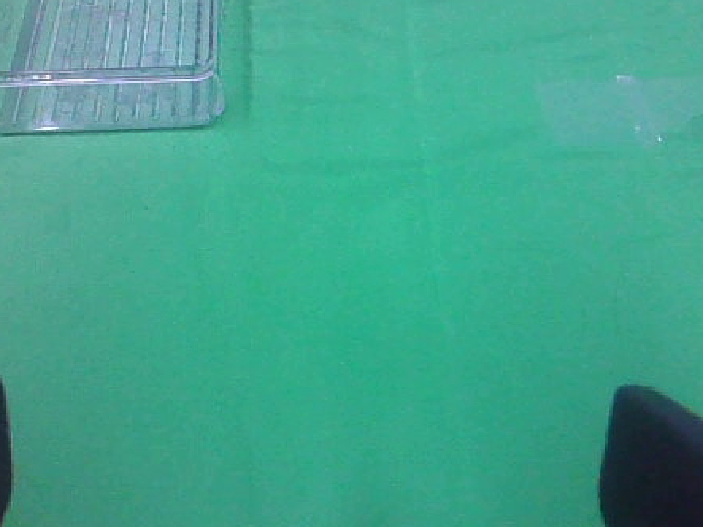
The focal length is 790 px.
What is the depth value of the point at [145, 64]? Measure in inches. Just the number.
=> 18
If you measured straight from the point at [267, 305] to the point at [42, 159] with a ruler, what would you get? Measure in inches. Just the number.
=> 6
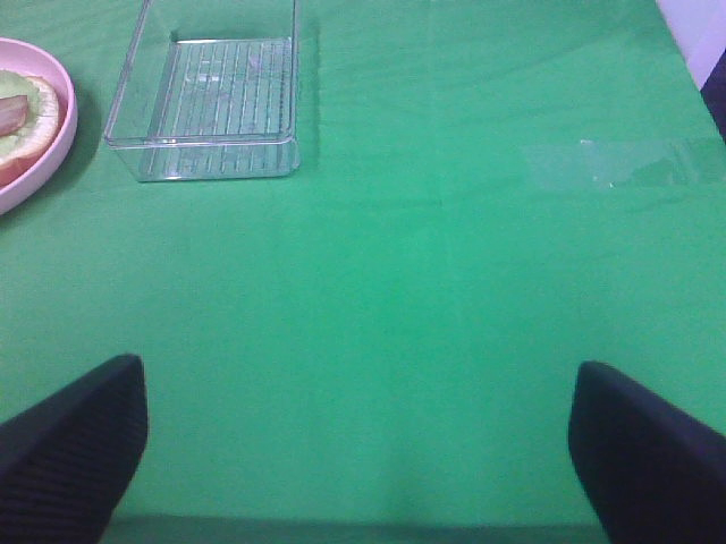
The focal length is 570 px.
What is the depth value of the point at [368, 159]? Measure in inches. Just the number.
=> 17
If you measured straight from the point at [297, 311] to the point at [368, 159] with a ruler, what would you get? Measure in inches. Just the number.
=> 6
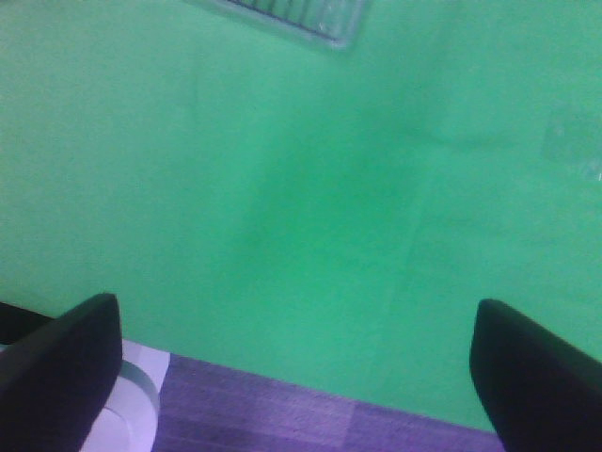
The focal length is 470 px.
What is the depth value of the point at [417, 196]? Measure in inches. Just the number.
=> 14
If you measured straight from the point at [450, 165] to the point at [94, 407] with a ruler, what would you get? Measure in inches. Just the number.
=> 12
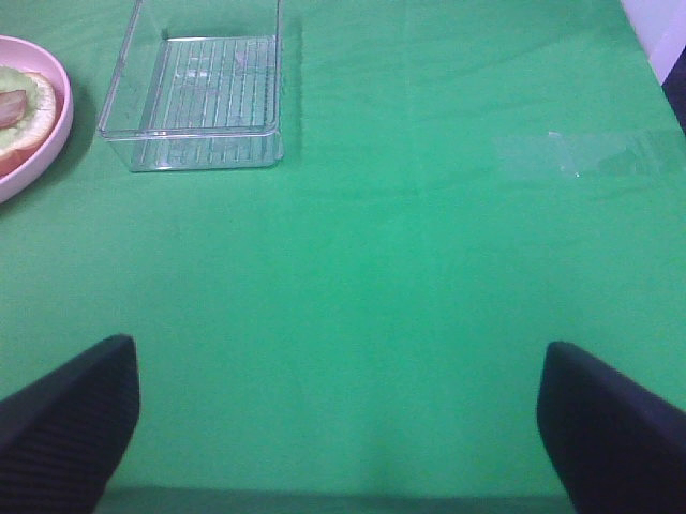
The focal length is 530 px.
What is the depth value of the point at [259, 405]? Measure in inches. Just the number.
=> 13
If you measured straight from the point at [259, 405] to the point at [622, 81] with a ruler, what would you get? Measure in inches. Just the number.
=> 16
